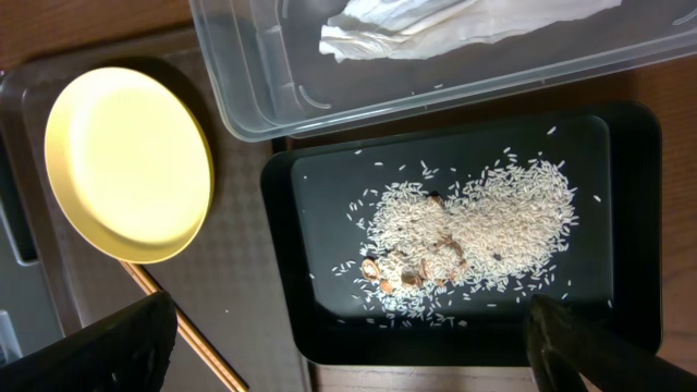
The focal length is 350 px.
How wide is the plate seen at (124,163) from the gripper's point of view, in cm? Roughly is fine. Roughly 18 cm.
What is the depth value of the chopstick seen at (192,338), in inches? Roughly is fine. Roughly 15 in.
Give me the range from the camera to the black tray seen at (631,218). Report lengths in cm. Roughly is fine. Roughly 25 cm.
